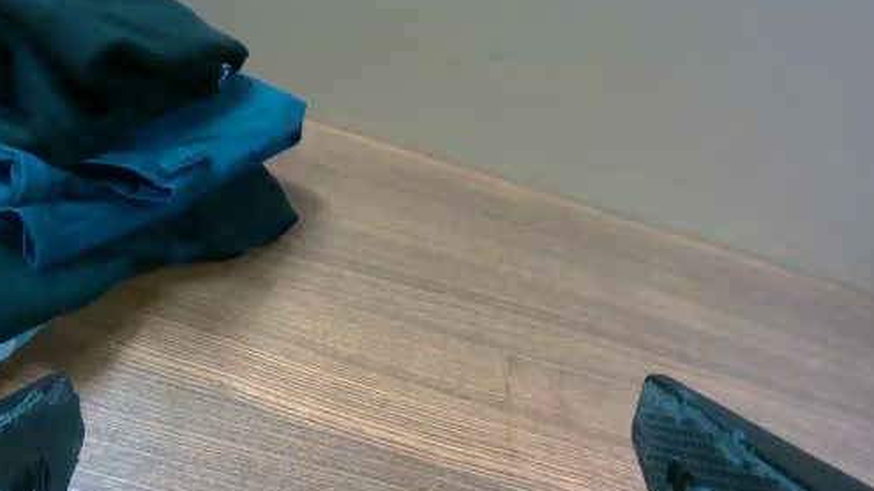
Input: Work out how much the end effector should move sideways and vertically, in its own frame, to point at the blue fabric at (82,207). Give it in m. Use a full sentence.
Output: The in-plane displacement from the gripper axis to the blue fabric at (82,207) amounts to 0.136 meters to the left and 0.053 meters down.
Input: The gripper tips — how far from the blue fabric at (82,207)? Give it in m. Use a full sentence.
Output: The separation between the fingertips and the blue fabric at (82,207) measures 0.229 meters.
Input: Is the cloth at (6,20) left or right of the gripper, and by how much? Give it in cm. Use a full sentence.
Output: To line the gripper up with the cloth at (6,20), it needs to move 16.4 centimeters to the left.
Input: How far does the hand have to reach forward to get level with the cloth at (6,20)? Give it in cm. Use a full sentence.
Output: The forward distance from the fingertips along the approach axis to the cloth at (6,20) is 20.0 centimeters.
